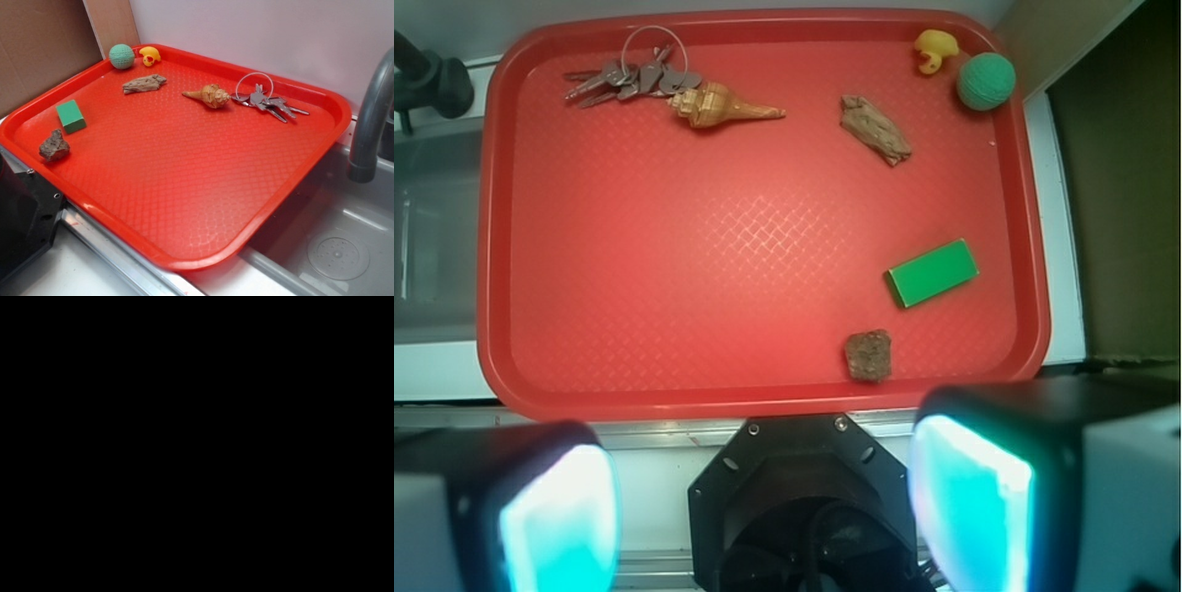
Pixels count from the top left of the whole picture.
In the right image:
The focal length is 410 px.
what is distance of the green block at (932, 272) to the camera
28 centimetres
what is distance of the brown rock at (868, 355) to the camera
26 centimetres
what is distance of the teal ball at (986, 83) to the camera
28 centimetres
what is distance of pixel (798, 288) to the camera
29 centimetres
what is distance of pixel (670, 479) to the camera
28 centimetres
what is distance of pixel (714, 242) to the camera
29 centimetres
